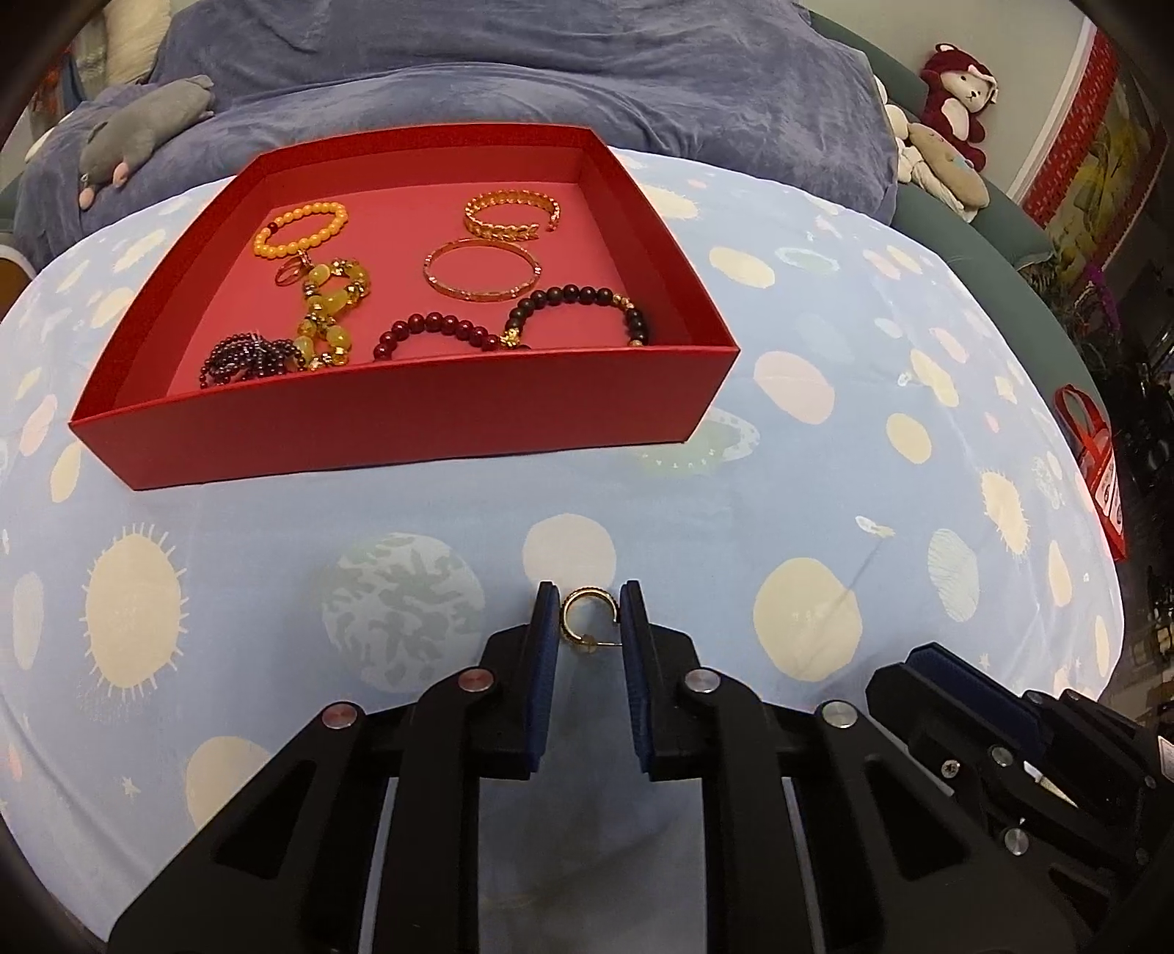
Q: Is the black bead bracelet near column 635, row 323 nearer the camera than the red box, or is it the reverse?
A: It's the red box.
